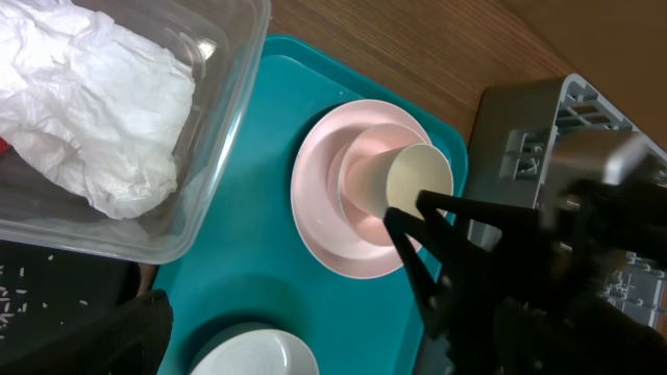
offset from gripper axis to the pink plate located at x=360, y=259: 27mm right and 158mm down
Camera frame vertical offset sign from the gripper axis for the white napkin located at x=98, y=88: up
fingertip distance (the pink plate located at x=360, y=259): 276mm
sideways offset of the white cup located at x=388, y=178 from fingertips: 43mm right
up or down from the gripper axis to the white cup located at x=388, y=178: down
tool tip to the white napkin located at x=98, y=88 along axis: 162mm
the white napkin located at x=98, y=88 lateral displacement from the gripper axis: 159mm left
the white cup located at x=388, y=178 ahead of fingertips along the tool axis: 179mm
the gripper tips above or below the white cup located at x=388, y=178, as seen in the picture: below
